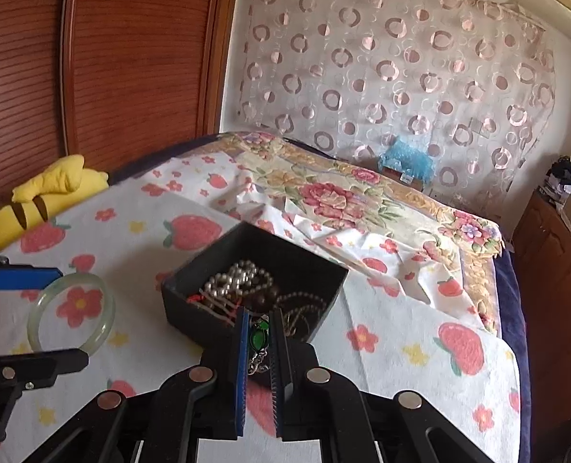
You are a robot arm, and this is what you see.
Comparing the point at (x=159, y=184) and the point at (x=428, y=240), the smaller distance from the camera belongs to the point at (x=159, y=184).
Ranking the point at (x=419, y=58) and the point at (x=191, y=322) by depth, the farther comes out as the point at (x=419, y=58).
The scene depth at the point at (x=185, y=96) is 45.7 inches.
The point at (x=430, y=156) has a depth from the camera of 72.4 inches.
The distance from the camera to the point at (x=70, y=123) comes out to 27.1 inches.
